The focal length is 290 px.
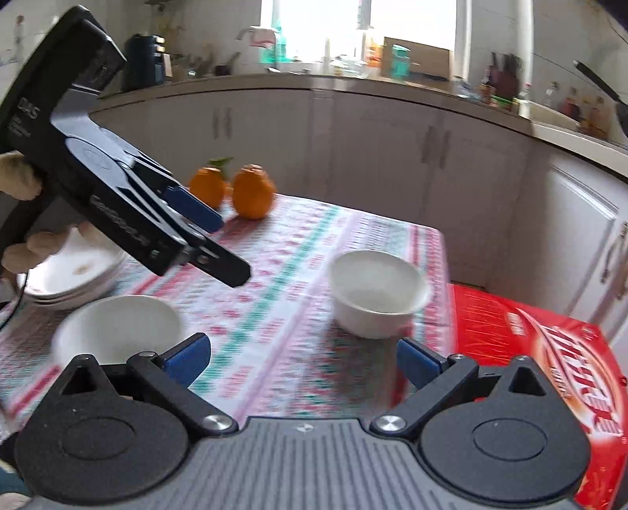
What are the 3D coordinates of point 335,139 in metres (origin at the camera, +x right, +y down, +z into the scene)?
(0.081, -0.431, 1.032)

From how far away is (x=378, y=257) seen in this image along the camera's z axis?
0.335m

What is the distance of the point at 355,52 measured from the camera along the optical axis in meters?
1.262

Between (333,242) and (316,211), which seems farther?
(316,211)

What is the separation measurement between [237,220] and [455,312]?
37.7cm

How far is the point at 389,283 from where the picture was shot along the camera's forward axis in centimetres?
32.8

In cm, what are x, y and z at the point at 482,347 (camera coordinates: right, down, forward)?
(20.1, 10.6, 29.5)

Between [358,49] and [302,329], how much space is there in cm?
146.1

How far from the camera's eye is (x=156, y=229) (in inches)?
4.60

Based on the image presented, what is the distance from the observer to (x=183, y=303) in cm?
31.2

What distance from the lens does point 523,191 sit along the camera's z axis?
0.888 metres

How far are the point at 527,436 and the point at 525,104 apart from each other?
121.9 centimetres

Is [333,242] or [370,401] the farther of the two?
[333,242]

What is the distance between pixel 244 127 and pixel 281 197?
672mm

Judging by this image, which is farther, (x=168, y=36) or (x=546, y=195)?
(x=168, y=36)

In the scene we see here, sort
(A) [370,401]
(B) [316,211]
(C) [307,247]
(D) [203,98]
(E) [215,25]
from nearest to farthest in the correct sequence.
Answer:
(A) [370,401] < (C) [307,247] < (B) [316,211] < (D) [203,98] < (E) [215,25]

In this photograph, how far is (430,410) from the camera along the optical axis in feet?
0.199

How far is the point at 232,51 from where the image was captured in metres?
1.343

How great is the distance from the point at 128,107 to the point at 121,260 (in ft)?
4.384

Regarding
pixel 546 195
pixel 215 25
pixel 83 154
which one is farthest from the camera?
pixel 215 25

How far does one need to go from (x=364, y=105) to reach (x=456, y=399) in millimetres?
1050

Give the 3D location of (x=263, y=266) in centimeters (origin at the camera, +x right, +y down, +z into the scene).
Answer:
(-6.7, 1.6, 38.8)

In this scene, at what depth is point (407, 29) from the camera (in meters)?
1.165
